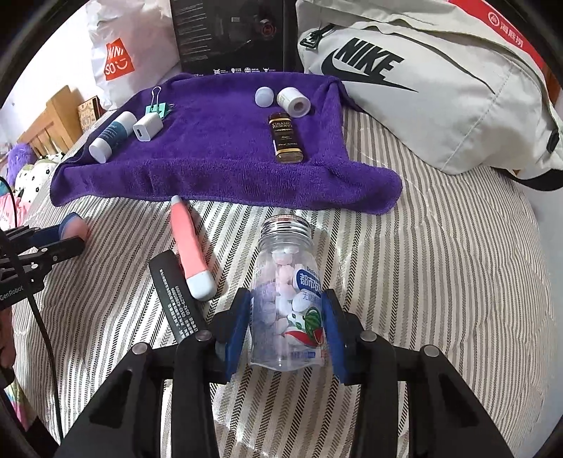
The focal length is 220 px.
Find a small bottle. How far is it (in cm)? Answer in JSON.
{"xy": [286, 329], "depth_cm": 8.5}
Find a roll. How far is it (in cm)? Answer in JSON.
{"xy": [292, 100], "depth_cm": 19.6}
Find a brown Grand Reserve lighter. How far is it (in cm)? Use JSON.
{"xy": [288, 152], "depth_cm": 17.0}
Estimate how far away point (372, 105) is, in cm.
20.5
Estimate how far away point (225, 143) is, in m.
0.194
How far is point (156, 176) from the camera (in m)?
0.140
